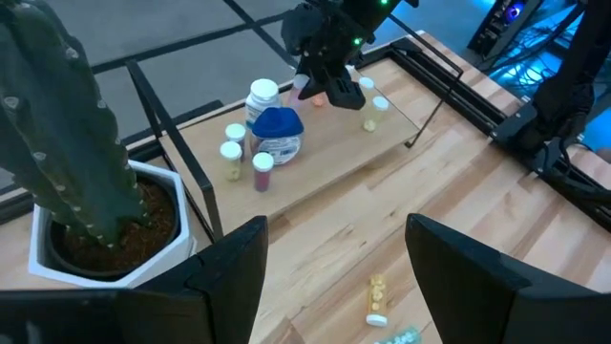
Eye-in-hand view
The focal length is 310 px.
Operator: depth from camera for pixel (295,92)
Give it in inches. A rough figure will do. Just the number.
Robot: 20
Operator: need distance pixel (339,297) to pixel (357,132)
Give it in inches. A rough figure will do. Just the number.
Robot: 11
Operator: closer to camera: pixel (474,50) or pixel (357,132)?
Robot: pixel (357,132)
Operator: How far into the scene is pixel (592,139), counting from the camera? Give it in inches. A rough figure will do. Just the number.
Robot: 81
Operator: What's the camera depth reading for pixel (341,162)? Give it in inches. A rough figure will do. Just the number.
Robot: 20
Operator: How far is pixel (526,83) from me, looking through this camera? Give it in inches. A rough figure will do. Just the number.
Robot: 85
